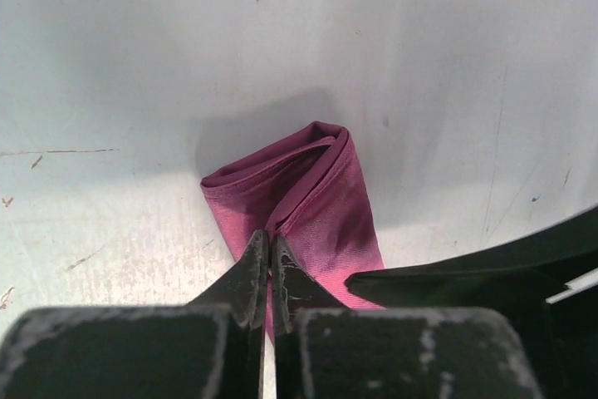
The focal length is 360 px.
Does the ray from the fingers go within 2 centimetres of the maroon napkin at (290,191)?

yes

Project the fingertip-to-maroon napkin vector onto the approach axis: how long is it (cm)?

3.3

